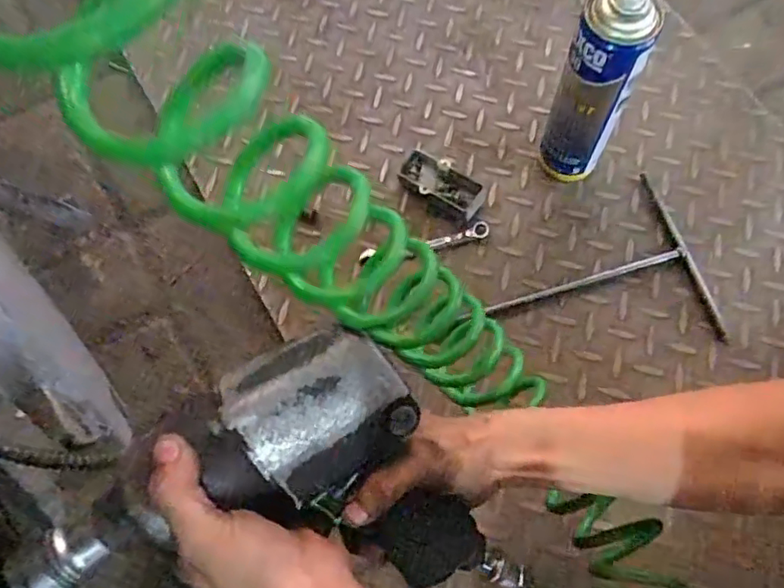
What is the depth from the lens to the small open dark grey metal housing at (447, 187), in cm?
62.3
